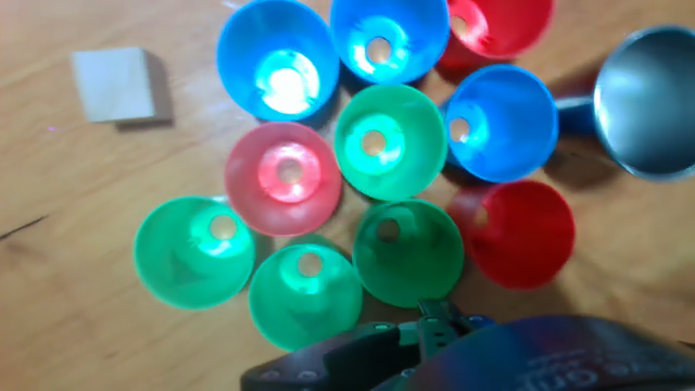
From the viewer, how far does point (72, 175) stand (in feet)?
1.309

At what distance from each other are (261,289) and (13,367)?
24.1 cm

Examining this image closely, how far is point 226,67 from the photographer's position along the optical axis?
0.325 meters

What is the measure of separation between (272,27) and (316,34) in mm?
37

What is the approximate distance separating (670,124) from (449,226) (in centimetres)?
16.8

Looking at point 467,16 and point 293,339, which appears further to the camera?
point 467,16

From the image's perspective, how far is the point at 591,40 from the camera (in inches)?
16.80

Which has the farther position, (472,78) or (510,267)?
(510,267)

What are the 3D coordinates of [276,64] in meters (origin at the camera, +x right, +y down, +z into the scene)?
(-0.064, -0.109, 0.403)

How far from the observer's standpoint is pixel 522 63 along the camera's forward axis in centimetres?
42.4

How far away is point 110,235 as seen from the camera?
16.04 inches

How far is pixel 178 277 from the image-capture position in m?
0.355

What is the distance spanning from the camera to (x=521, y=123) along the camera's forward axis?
1.223 feet

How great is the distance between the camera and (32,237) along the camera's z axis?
1.320 ft

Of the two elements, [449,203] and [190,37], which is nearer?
[190,37]

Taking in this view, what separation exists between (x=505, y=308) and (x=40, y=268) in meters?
0.399

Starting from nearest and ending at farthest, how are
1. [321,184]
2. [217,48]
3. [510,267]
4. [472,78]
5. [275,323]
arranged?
[217,48], [472,78], [275,323], [510,267], [321,184]

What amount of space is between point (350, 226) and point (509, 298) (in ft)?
0.524

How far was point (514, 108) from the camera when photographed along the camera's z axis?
0.375 meters

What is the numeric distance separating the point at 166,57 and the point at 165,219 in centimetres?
13.9

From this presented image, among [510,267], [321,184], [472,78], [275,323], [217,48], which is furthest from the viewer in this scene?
[321,184]

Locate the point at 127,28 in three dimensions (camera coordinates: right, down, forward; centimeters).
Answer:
(-17.9, -13.3, 38.9)

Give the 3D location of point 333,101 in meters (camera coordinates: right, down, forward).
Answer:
(-0.017, -0.080, 0.411)
